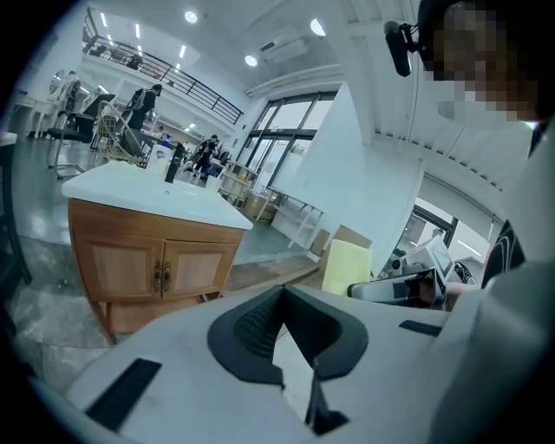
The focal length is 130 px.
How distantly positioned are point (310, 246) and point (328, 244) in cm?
32.2

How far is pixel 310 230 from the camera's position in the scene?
7.614 ft

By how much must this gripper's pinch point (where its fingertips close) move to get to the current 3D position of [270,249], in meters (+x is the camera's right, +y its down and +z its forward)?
(-0.142, 0.314, 1.640)

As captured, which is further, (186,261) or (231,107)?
(231,107)

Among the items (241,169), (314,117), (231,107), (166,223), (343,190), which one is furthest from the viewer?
(231,107)

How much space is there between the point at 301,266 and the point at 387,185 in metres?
1.979

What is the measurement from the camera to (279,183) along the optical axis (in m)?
3.529

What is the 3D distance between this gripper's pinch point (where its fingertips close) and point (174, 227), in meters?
0.372

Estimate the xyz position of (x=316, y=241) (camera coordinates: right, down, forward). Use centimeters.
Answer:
(66.8, 35.8, 236.9)

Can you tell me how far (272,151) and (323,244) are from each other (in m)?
3.323

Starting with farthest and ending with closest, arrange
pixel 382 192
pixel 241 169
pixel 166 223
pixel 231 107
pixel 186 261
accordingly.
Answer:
pixel 231 107 > pixel 241 169 > pixel 382 192 > pixel 186 261 > pixel 166 223

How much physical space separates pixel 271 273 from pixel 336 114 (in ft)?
12.028

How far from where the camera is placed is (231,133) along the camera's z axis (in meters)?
5.134

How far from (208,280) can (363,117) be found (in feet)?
8.804

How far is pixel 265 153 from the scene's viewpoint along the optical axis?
13.362 feet

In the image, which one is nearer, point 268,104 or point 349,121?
point 349,121

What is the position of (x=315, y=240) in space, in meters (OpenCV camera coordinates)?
(0.655, 0.344, 2.384)

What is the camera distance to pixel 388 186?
5.961 feet

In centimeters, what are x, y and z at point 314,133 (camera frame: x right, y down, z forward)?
(92.8, -239.4, 310.4)

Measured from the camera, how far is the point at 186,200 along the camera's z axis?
15.43 inches

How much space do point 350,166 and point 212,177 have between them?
2.500 meters

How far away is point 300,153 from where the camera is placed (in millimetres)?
3341

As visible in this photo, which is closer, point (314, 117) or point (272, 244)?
point (272, 244)

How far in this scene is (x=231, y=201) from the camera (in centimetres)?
270.4

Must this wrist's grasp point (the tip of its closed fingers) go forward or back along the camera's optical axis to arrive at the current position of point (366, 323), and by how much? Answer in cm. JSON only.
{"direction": "back", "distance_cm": 6.3}

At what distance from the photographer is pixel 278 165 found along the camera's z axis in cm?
364.6

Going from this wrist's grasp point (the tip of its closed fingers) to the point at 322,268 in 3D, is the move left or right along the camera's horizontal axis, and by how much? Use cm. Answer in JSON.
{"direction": "right", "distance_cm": 72.2}
